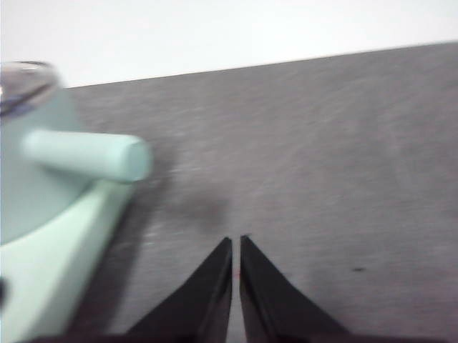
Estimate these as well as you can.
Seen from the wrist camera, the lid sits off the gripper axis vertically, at forty-two millimetres up.
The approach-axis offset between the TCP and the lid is one hundred twenty millimetres.
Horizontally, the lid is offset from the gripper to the left.
